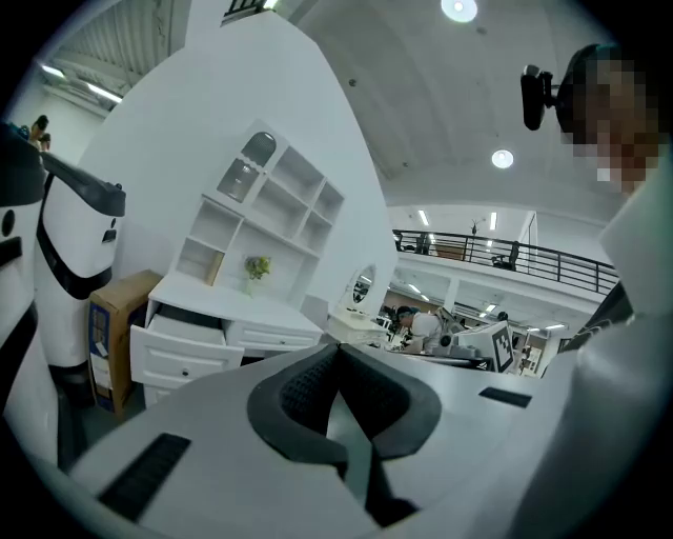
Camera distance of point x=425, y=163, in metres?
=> 4.40
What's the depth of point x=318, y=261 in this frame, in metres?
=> 1.45
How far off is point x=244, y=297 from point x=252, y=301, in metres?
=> 0.07
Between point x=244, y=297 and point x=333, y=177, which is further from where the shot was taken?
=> point x=333, y=177
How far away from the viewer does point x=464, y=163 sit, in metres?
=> 3.71
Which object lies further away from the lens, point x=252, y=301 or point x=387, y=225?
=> point x=387, y=225
